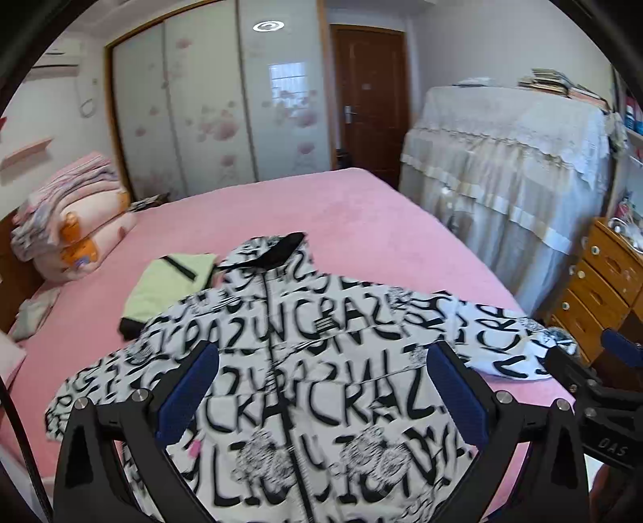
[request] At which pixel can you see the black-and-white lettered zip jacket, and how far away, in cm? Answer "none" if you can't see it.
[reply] (306, 362), 42.0 cm
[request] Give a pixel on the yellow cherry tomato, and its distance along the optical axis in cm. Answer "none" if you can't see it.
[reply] none
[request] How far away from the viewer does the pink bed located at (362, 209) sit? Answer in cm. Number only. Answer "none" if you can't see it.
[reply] 94.6
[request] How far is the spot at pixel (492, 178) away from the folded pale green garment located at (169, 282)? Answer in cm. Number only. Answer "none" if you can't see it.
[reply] 136.9
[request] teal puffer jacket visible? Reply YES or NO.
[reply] NO
